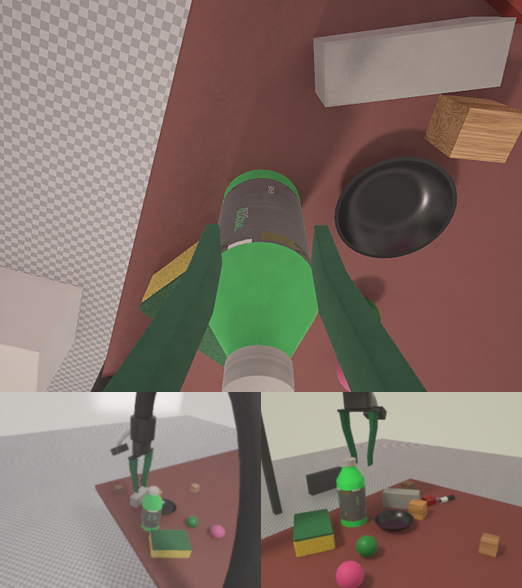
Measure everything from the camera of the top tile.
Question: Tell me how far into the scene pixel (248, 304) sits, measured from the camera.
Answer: Maybe 14.5 centimetres.

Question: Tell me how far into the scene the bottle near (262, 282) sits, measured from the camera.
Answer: Maybe 15.0 centimetres.

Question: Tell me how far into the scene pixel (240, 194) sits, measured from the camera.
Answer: Maybe 22.0 centimetres.

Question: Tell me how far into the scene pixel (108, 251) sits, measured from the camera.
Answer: Maybe 139.2 centimetres.

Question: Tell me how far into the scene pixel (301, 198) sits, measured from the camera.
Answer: Maybe 25.9 centimetres.

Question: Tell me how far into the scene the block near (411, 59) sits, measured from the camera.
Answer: Maybe 16.7 centimetres.

